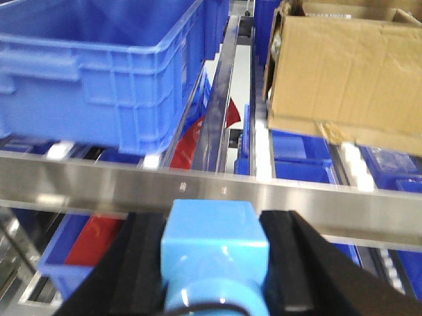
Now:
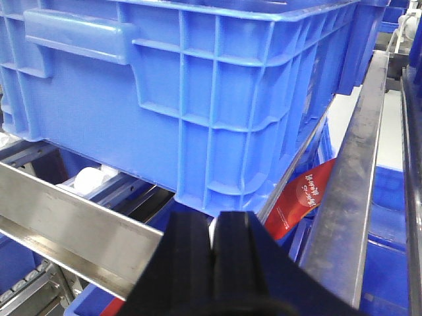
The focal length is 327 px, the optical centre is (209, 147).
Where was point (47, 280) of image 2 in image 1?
[2, 258]
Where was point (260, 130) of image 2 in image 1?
[160, 103]
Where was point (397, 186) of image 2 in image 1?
hidden
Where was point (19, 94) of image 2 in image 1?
out of view
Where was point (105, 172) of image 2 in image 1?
[65, 146]
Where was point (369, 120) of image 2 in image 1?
[224, 79]
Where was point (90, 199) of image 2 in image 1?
[64, 164]
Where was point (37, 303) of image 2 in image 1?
out of view
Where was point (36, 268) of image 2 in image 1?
out of view
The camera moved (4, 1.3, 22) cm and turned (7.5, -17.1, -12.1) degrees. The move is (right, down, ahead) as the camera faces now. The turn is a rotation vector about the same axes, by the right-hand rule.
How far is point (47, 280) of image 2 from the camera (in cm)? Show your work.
Same point in image 1: (2, 258)
Lens distortion: small
Without the rotation = (2, 258) rotated by (-7.5, 17.1, 12.1) degrees = (94, 256)
Disparity in x = 94 - 47 = 47 px
Pixels from centre = 94 - 209 = -115 px
Depth = (focal length * move right - pixels from centre * move ahead) / disparity = (327 * 4 - (-115) * 22) / 47 = (1308 - (-2530)) / 47 = 3838 / 47 = 81.7 cm
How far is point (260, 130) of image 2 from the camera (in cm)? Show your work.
Same point in image 1: (160, 103)
Lens distortion: small
Without the rotation = (160, 103) rotated by (-7.5, 17.1, 12.1) degrees = (264, 147)
Disparity in y = 147 - 130 = 17 px
Pixels from centre = 147 - 147 = 0 px
Depth = (focal length * move down - pixels from centre * move ahead) / disparity = (327 * 1.3 - 0 * 22) / 17 = (425.1 - 0) / 17 = 425.1 / 17 = 25.0 cm
